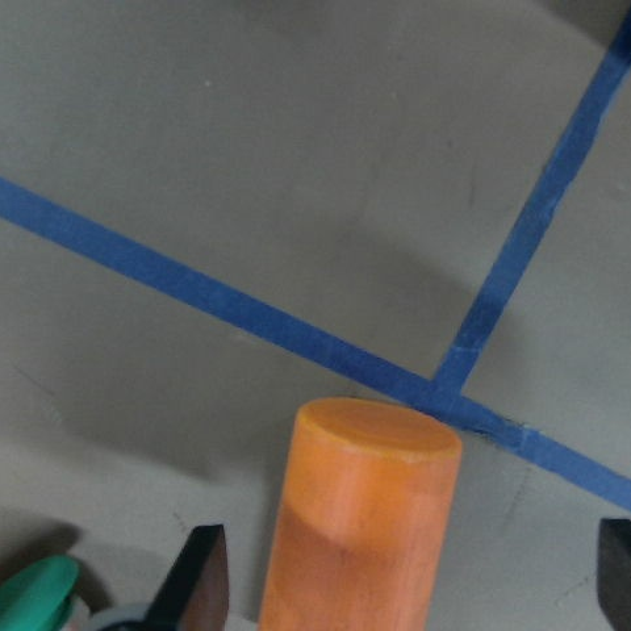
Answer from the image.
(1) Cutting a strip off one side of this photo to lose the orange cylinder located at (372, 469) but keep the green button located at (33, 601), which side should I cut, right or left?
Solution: right
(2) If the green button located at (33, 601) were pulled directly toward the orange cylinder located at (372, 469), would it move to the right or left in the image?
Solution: right
